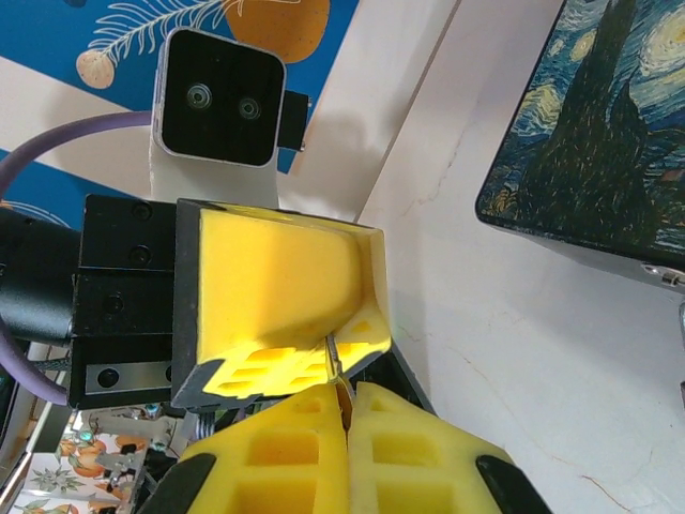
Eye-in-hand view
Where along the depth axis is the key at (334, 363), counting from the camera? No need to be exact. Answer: 4 inches
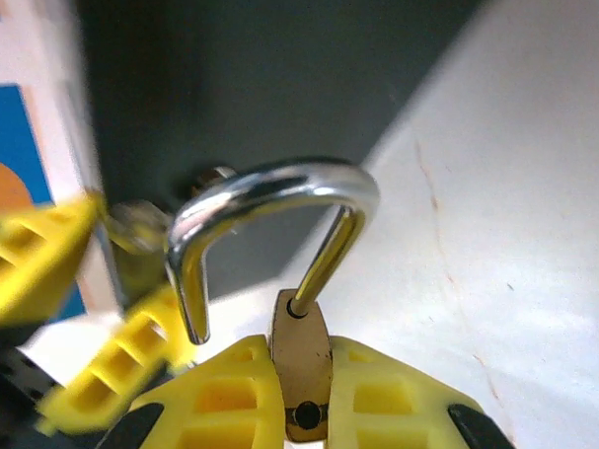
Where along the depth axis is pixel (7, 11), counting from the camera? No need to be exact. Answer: 26 inches
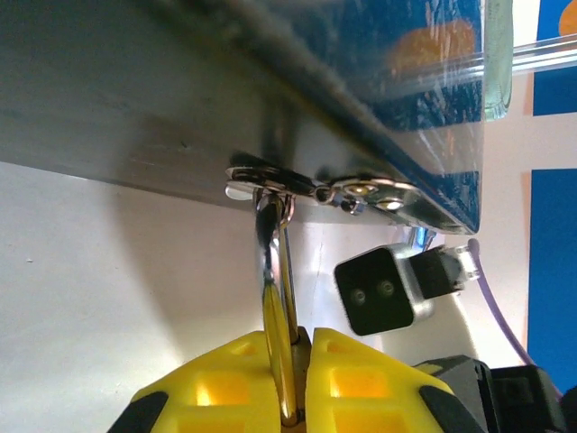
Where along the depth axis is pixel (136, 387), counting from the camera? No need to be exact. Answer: 4 inches
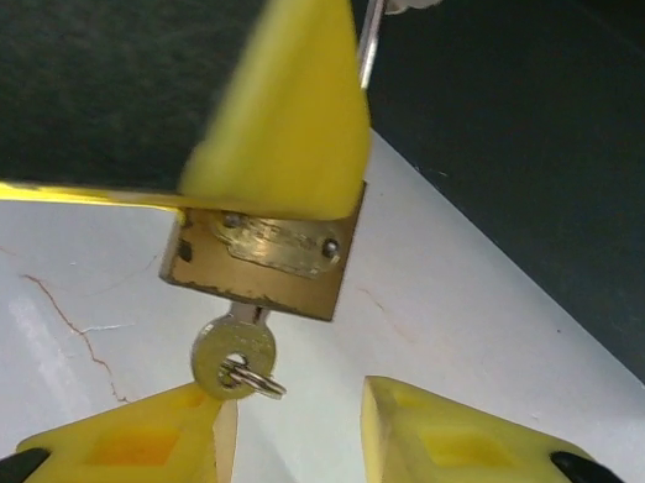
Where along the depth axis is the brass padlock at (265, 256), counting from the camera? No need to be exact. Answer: 3 inches
